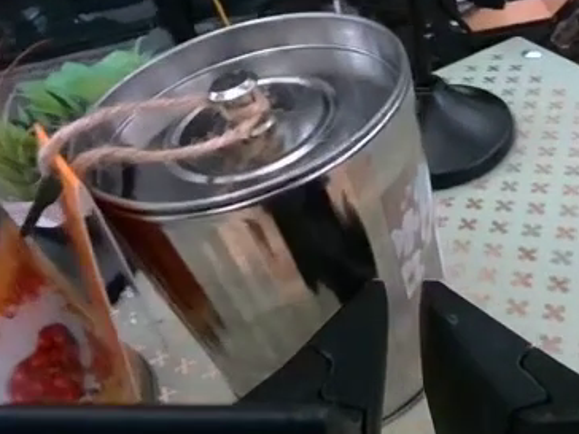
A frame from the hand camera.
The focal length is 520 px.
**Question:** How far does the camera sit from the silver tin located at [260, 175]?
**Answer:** Roughly 10 centimeters from the viewpoint.

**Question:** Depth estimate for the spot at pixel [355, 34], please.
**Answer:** Maybe 12 centimeters.

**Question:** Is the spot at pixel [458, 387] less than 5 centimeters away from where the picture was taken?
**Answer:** No.

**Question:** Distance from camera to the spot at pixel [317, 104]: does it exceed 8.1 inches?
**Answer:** No.

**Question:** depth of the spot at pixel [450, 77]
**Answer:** 26 centimeters from the camera.

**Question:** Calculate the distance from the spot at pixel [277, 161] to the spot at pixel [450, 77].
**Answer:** My estimate is 19 centimeters.

